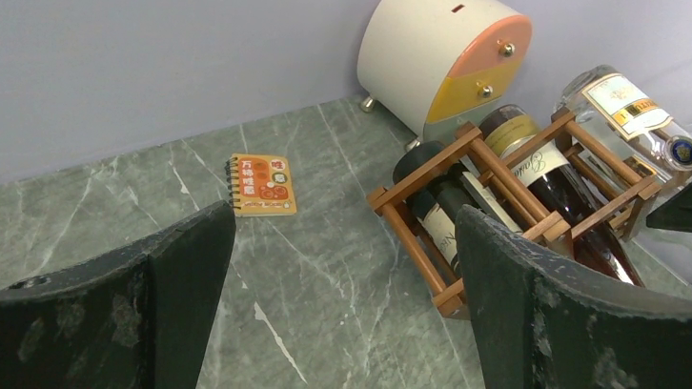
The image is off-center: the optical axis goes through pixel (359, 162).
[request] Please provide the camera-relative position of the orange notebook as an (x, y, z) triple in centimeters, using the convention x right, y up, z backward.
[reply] (-13.9, -1.5, -56.6)
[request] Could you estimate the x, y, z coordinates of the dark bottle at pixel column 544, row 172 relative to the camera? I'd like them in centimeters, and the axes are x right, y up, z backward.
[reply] (21.3, -1.1, -47.3)
